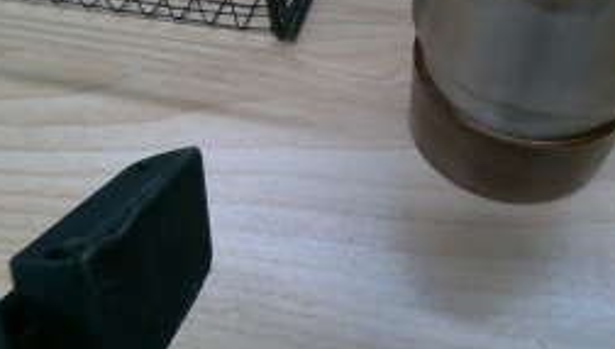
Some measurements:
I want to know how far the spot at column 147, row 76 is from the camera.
I'd estimate 8.0 inches.
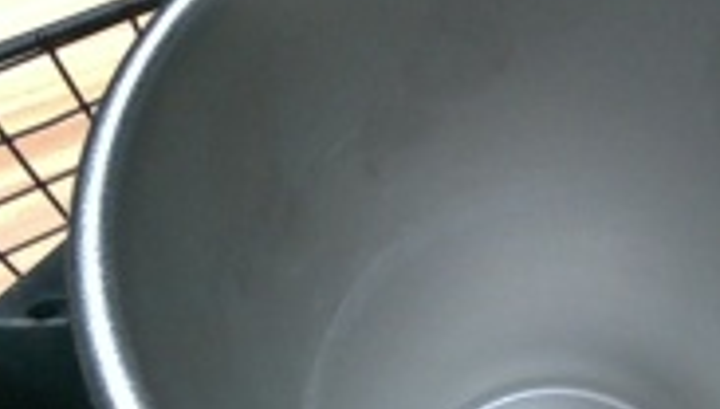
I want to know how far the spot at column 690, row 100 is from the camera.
I'd estimate 3.9 inches.
